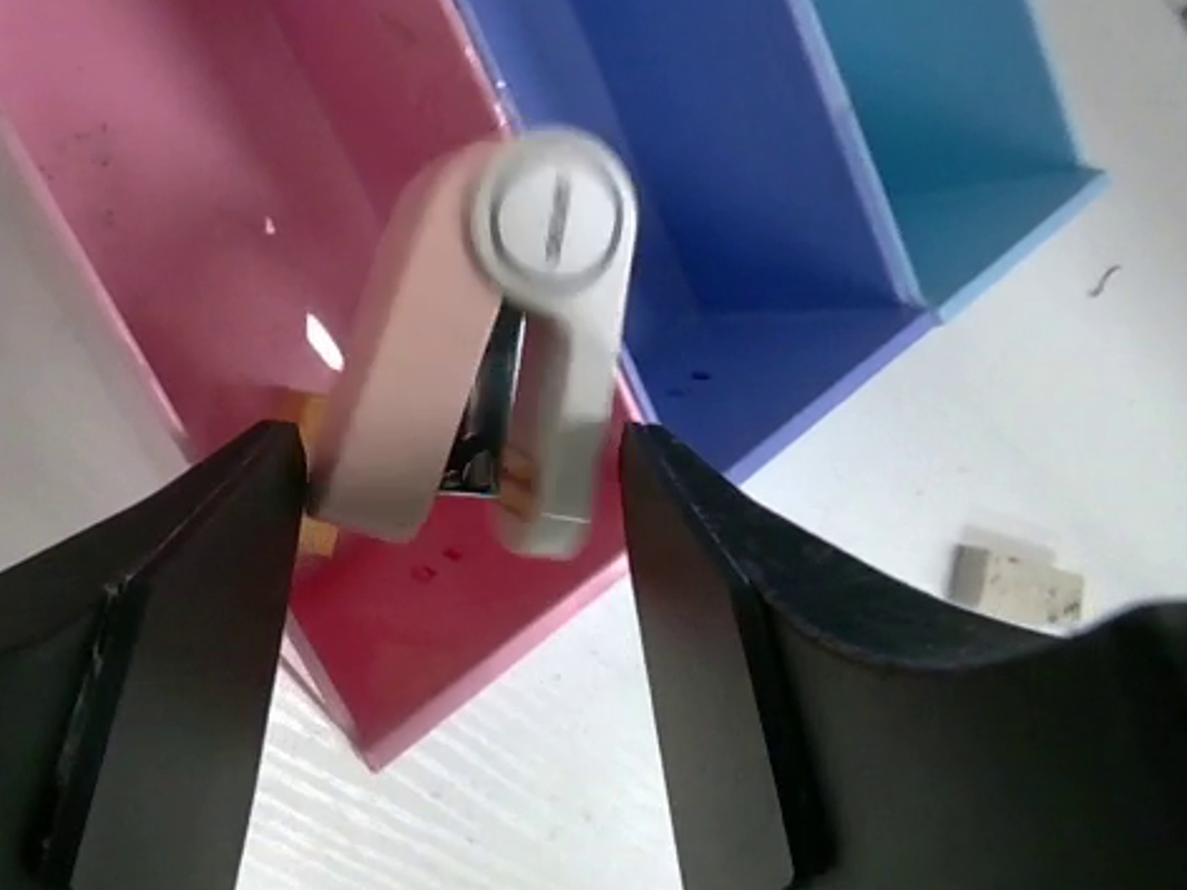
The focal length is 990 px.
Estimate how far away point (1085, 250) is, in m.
0.365
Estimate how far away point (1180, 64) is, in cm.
39.7
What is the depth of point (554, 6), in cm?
25.3
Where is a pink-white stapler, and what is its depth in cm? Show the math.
Position in the image: (481, 353)
Edges: (358, 311), (614, 363)
Size in the image = √((614 - 358)² + (363 - 311)²) = 261 px
True size ≈ 3.5 cm
Distance from the camera = focal length · true size / size in the image = 990 · 3.5 / 261 = 13.3 cm
